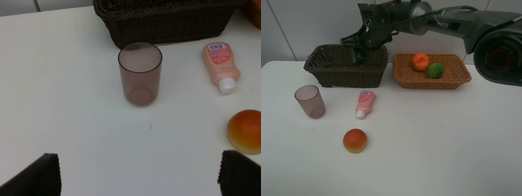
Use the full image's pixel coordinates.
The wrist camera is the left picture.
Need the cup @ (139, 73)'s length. 107 mm
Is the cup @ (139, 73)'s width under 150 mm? yes
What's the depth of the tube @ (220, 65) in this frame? 443 mm
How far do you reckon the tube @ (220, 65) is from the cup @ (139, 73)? 171 mm
